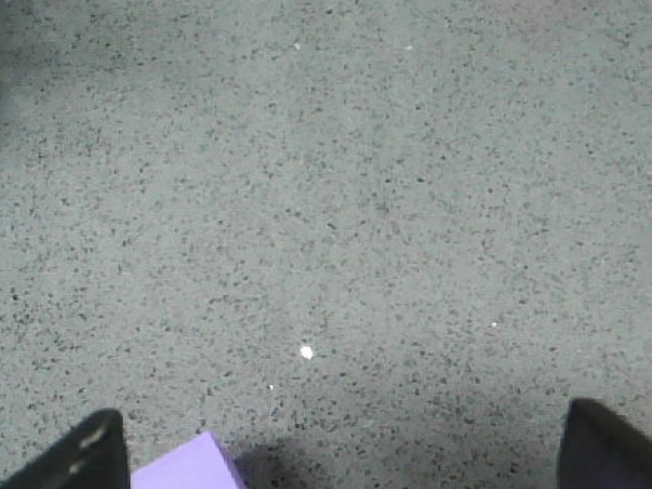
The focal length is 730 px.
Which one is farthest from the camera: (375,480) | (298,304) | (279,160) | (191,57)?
(191,57)

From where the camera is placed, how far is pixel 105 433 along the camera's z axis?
0.105 meters

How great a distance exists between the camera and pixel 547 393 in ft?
1.010

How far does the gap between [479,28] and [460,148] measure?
0.078m

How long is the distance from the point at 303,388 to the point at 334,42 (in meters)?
0.189

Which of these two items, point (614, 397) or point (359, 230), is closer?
point (614, 397)

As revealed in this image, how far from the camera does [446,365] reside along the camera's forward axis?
0.314 metres

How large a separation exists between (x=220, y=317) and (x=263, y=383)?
0.036 m

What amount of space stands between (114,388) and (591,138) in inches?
10.04

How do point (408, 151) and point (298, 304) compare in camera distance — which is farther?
point (408, 151)

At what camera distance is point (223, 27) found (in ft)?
1.302

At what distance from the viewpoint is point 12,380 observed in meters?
0.314

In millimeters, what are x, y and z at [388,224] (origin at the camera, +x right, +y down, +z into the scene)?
(30, -9, 344)

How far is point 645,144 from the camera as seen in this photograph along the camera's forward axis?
1.185ft

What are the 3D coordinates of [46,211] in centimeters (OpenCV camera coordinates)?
(-13.2, -1.6, 35.0)

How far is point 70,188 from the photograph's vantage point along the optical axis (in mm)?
355

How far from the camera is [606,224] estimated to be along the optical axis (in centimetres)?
34.2

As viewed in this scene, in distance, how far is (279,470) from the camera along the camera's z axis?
0.296 meters

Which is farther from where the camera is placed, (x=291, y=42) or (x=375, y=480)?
(x=291, y=42)

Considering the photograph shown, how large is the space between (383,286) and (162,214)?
0.110 metres

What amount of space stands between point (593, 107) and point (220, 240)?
20.0cm

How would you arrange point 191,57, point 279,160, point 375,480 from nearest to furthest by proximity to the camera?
point 375,480 → point 279,160 → point 191,57

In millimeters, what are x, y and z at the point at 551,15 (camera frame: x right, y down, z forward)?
(123, -124, 398)
